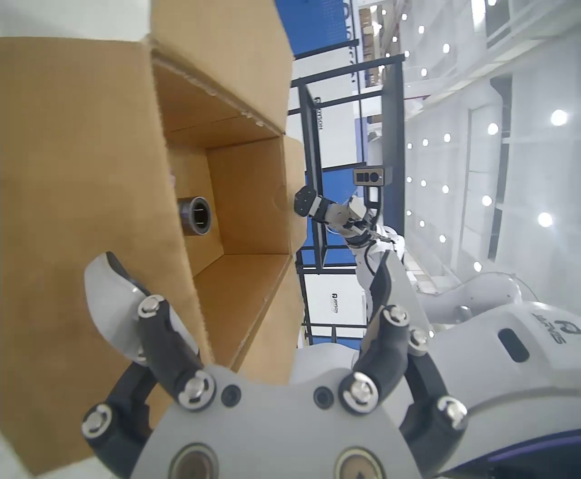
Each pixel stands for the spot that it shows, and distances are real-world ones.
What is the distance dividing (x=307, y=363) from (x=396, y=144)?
789 mm

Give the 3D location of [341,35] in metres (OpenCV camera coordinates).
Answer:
(0.733, -2.404, 2.374)

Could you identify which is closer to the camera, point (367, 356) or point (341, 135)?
point (367, 356)

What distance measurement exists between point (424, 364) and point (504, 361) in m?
0.381

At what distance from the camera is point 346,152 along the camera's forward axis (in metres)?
2.816

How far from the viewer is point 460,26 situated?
3571mm

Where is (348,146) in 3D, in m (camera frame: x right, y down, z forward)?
(0.914, -1.257, 2.788)

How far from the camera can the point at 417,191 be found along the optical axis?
5918mm

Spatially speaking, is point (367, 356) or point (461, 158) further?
point (461, 158)

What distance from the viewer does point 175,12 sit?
0.109 metres

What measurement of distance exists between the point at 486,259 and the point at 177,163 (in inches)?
249.45

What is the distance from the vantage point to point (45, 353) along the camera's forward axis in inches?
3.32

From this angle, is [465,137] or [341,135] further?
[465,137]

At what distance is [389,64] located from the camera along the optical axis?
73.1 cm

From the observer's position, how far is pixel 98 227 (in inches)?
3.66

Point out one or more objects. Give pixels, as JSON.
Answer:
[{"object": "cylinder", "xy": [194, 215]}]

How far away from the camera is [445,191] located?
17.322 ft

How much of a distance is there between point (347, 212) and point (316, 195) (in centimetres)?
7.0
